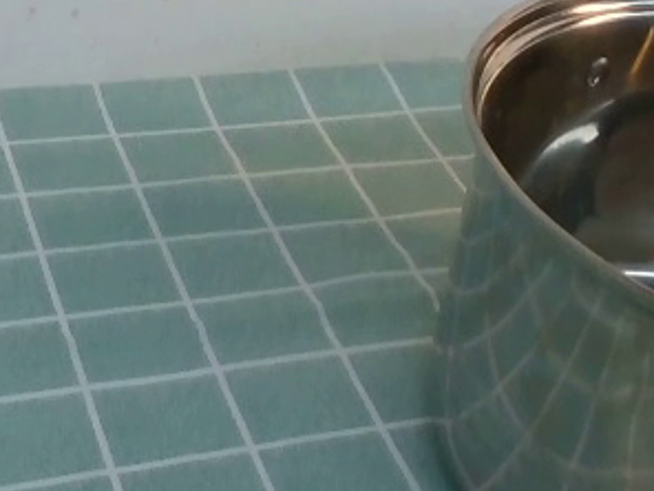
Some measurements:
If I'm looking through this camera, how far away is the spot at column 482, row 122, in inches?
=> 17.0 inches
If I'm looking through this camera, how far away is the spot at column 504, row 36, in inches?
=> 17.9 inches
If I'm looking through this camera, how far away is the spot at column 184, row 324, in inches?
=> 20.1 inches
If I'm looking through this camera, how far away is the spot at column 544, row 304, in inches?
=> 14.7 inches
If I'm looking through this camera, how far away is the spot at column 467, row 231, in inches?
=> 16.6 inches
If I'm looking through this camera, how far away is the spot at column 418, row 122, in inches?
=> 26.0 inches
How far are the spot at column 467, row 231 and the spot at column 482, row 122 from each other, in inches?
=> 1.5 inches
